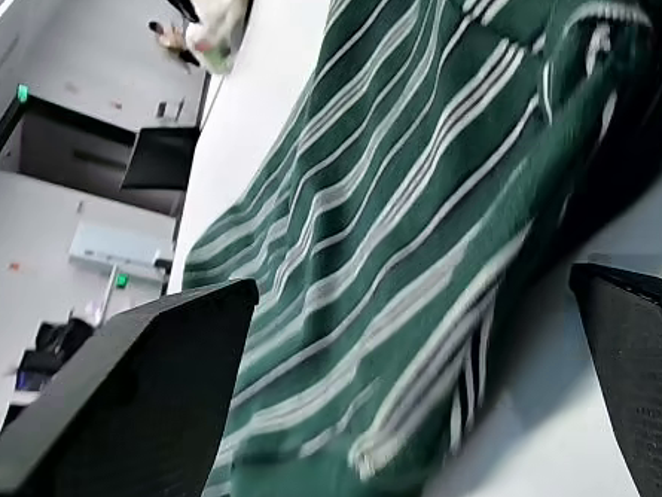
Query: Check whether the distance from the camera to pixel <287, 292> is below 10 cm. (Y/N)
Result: N
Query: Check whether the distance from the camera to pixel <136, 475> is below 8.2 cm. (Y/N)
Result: Y
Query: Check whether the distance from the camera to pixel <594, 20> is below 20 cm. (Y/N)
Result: Y
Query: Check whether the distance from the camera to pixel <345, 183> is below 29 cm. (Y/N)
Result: Y
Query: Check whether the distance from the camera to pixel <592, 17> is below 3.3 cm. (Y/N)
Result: N
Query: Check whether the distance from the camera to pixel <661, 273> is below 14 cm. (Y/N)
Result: Y
